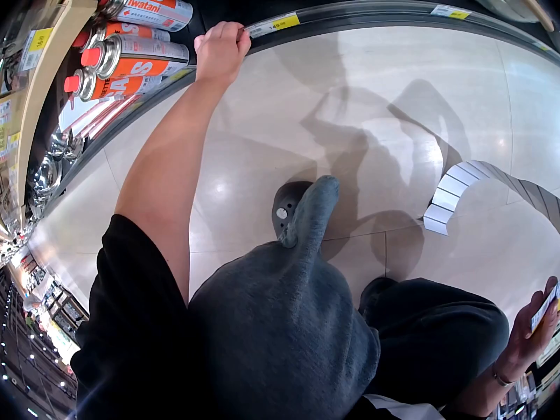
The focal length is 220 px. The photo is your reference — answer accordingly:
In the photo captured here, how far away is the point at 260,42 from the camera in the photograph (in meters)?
0.258

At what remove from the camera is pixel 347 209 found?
0.460m

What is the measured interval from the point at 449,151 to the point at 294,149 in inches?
13.58

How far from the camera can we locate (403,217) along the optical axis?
43.9 centimetres

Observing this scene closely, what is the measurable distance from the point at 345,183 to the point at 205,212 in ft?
1.193

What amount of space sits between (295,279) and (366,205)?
0.363 m

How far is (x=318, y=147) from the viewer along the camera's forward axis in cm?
41.1

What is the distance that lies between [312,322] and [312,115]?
369mm

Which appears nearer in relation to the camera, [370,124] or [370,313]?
[370,124]

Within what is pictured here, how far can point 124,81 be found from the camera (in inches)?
9.03

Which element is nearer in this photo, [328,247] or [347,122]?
[347,122]

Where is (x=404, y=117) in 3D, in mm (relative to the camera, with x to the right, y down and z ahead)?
(244, -181, 343)

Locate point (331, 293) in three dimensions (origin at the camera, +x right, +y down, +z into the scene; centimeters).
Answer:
(4.3, 7.0, 16.5)

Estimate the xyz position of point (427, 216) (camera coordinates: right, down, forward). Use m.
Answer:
(0.346, 0.016, 0.419)

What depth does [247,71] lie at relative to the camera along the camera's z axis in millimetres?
368

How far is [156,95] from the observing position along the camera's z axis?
0.327m

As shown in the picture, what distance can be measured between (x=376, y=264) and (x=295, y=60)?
519mm

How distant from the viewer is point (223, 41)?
8.39 inches

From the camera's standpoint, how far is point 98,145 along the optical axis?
41.9 centimetres

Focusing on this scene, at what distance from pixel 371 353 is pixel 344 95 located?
1.312 ft
